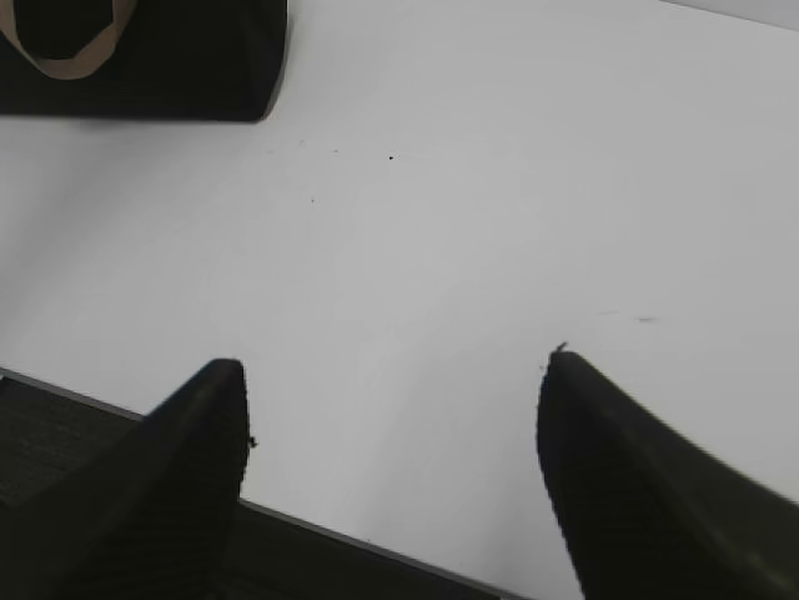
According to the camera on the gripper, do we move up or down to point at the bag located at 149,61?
up
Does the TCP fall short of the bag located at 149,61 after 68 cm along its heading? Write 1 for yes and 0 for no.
0
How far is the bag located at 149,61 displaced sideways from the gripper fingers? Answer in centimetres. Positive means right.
-17.5
